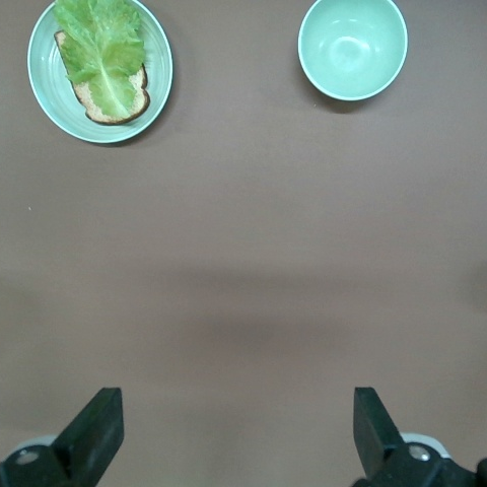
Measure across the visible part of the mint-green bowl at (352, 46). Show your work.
Real span ≈ 13.5 cm
Edge pixels: (298, 50), (407, 50)
Span in pixels = 407 - 298 = 109 px
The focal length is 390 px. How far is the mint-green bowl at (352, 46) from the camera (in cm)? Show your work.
Distance from the camera = focal length × real span / span in pixels = 390 × 13.5 / 109 = 48.3 cm
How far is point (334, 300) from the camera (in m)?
0.593
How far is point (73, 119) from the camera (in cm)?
55.2
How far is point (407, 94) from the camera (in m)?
0.541
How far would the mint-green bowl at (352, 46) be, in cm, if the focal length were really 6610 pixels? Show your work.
Distance from the camera = focal length × real span / span in pixels = 6610 × 13.5 / 109 = 818.7 cm
